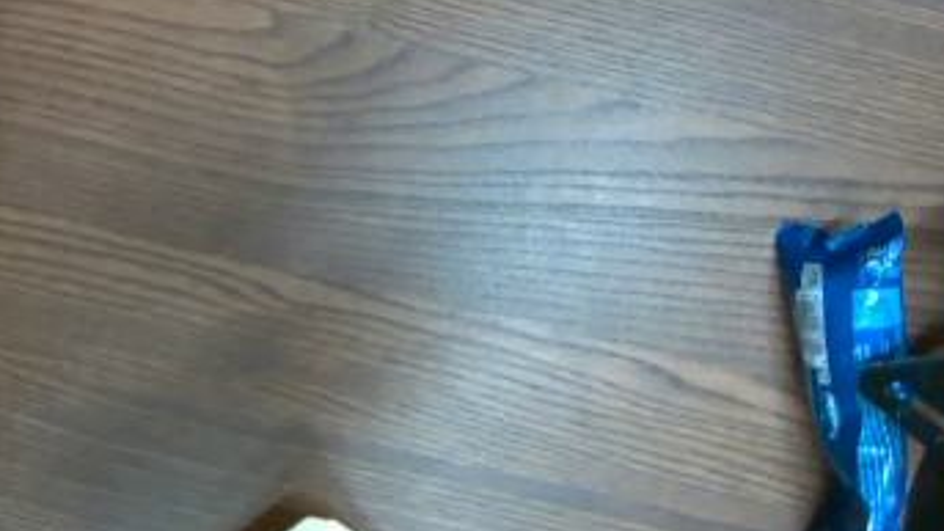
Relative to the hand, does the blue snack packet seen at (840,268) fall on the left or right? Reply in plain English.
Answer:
Aligning the TCP with the blue snack packet seen at (840,268) requires a shift to the right.
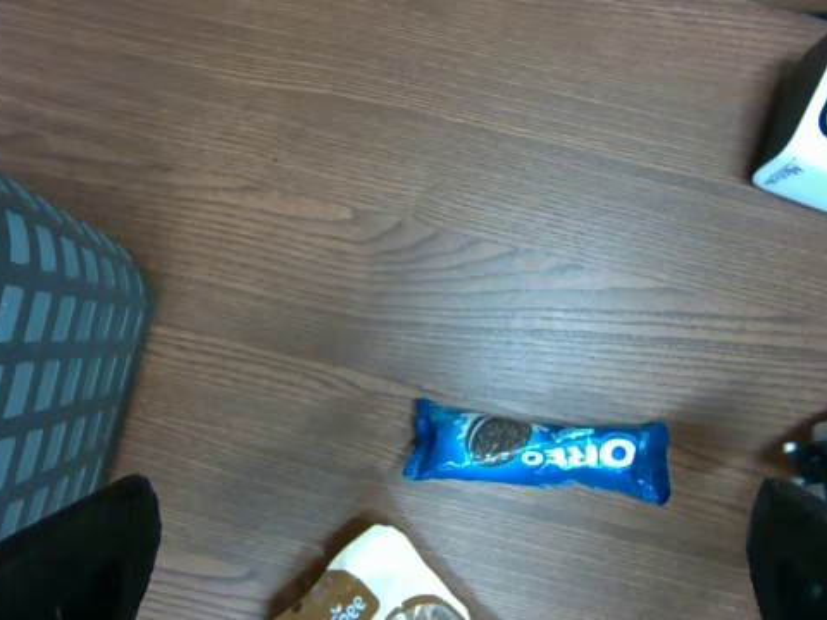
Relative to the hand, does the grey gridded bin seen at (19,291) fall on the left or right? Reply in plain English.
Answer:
Aligning the TCP with the grey gridded bin seen at (19,291) requires a shift to the left.
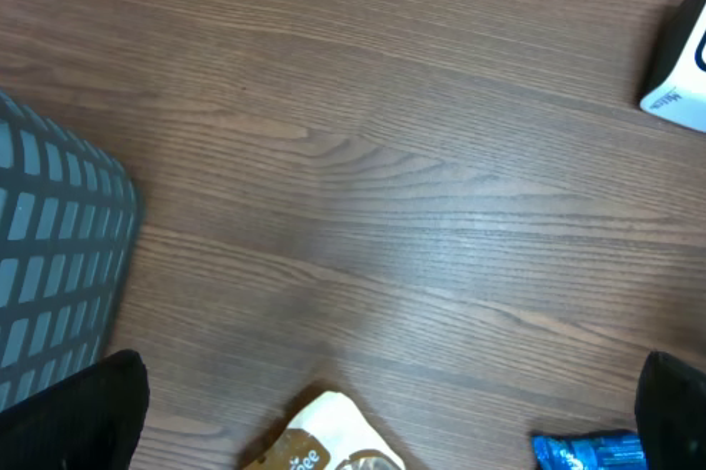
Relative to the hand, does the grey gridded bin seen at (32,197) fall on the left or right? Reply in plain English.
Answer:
Aligning the TCP with the grey gridded bin seen at (32,197) requires a shift to the left.
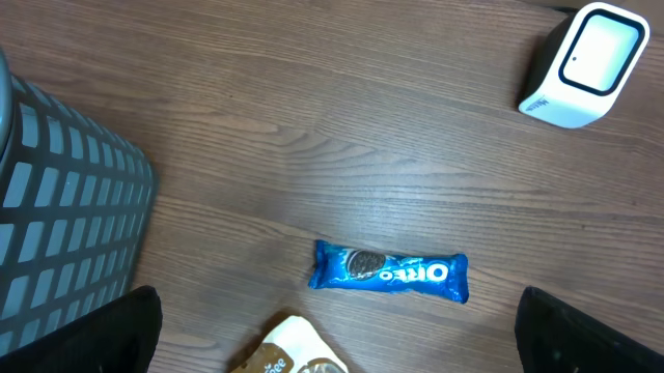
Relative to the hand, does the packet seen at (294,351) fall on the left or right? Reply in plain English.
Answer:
Aligning the TCP with the packet seen at (294,351) requires a shift to the left.
